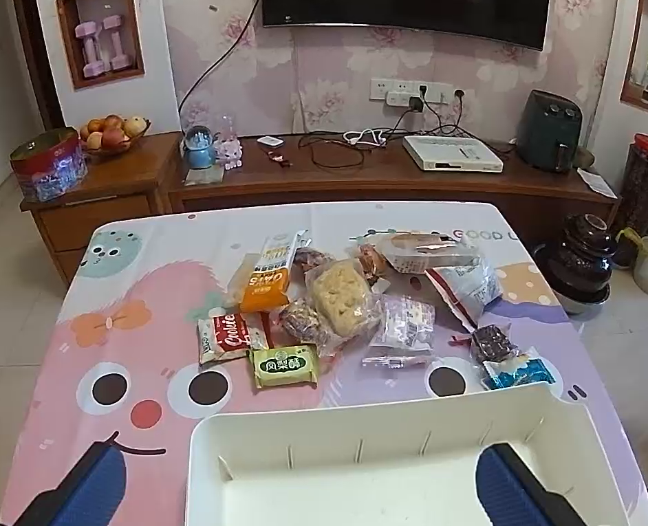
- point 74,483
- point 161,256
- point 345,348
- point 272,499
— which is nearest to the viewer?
point 74,483

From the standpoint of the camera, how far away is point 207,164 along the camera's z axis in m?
1.433

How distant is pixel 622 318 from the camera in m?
1.424

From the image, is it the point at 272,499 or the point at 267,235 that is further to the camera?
the point at 267,235

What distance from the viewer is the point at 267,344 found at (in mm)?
440

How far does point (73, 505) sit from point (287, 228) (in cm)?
55.9

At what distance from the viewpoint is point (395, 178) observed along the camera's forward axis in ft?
4.552

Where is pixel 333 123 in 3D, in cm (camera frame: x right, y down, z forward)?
(4.2, -56.7, 165.0)

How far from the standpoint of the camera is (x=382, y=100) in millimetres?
1597

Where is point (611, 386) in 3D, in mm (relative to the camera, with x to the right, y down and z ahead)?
(1008, 381, 1176)

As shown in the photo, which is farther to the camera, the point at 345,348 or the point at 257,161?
the point at 257,161

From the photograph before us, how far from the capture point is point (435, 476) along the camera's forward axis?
0.329 meters

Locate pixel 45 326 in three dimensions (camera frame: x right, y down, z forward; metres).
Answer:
(-1.052, 0.206, 1.342)

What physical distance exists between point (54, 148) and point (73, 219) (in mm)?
255

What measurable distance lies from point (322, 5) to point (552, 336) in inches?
52.19

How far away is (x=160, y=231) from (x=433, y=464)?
0.506 m

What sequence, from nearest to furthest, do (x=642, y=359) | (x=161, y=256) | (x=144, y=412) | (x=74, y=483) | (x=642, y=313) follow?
(x=74, y=483), (x=144, y=412), (x=161, y=256), (x=642, y=359), (x=642, y=313)

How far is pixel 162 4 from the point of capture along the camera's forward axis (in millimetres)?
1184

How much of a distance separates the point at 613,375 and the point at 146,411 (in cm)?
149.4

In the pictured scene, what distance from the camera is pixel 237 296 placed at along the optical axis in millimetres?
462

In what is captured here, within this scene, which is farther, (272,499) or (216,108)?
(216,108)

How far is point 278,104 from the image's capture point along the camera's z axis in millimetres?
1578

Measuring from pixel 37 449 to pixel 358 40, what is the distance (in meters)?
1.571
